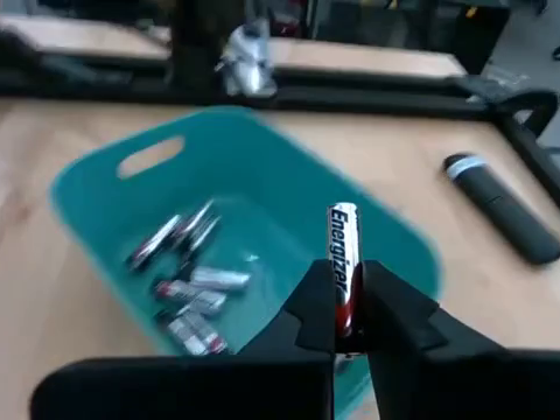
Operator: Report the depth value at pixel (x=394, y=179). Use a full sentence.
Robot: Pixel (x=394, y=179) is at a depth of 37.3 centimetres.
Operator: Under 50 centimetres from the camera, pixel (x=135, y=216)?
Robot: Yes
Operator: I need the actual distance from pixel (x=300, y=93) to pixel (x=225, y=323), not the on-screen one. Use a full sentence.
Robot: The direct distance between pixel (x=300, y=93) and pixel (x=225, y=323) works out to 28.9 centimetres.
